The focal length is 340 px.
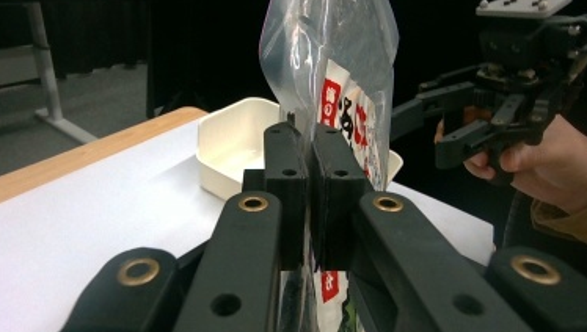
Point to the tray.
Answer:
(239, 140)

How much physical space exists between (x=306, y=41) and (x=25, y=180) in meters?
0.468

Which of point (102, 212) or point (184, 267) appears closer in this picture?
point (184, 267)

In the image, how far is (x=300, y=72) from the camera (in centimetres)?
10.8

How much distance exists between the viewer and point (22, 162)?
4.618 ft

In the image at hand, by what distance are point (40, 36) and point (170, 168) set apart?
150.4cm

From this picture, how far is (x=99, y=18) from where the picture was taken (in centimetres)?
216.9

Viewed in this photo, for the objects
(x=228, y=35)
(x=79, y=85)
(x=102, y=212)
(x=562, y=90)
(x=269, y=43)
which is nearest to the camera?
(x=269, y=43)

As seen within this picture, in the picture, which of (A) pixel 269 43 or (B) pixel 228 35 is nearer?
(A) pixel 269 43

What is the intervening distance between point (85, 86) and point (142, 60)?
0.539 meters

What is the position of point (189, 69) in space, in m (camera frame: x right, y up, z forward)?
(-0.441, 0.407, 1.418)

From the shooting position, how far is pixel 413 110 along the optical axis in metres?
0.292

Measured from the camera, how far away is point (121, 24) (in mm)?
2303

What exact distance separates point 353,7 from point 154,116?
1.613 metres

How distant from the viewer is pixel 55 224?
0.351 m

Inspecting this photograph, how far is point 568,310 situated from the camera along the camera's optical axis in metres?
0.052

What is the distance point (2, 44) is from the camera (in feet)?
4.921

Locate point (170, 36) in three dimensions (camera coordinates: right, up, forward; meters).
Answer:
(-0.505, 0.529, 1.369)

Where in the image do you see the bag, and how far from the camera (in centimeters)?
[342, 50], 12.3 centimeters
